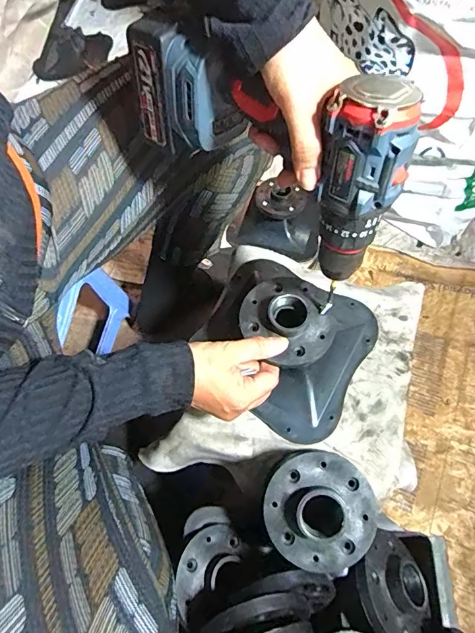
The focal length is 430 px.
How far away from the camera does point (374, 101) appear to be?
0.27 meters

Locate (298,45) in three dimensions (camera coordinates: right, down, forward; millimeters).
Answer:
(40, -179, 284)

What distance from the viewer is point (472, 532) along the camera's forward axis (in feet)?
2.09

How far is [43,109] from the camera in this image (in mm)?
463

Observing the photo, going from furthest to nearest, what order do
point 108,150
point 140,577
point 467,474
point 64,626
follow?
point 467,474, point 108,150, point 140,577, point 64,626

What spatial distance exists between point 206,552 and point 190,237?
1.318 feet

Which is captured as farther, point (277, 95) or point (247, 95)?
point (247, 95)

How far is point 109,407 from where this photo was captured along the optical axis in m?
0.35

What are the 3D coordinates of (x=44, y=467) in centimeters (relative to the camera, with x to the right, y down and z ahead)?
(-15.3, 12.0, 34.0)

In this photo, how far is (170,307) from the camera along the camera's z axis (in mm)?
722

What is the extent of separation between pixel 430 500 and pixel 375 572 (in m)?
0.33

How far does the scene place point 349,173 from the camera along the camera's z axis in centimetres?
29.5

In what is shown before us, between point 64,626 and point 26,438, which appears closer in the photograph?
point 64,626

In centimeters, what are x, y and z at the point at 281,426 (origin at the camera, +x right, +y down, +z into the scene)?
(4.7, 11.7, 45.6)

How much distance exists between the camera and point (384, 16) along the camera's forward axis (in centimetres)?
55.2

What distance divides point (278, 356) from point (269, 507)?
13.6 cm

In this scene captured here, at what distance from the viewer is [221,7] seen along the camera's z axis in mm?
293

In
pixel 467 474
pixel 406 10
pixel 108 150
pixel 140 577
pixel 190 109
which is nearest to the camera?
pixel 140 577

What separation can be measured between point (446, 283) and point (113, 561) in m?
0.72

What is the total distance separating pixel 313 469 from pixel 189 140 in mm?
309

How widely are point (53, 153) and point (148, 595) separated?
42.3cm

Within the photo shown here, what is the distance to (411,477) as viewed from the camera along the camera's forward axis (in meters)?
0.48
